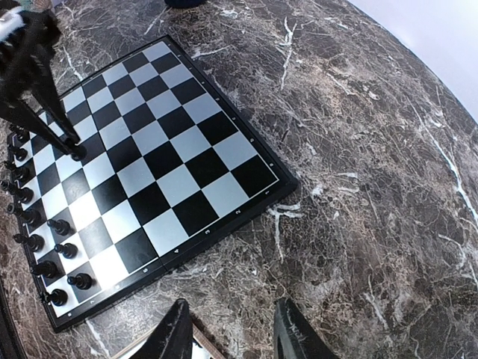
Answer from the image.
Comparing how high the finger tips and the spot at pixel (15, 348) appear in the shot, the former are higher.
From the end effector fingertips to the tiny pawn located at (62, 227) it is 0.207 m.
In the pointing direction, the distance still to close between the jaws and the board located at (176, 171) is 0.157 m.
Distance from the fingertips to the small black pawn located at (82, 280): 0.173 m.
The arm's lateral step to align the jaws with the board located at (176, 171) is 0.054 m to the left.
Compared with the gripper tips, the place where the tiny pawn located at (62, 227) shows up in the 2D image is higher.
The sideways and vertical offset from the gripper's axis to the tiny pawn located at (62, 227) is 0.169 m to the left and 0.047 m down.
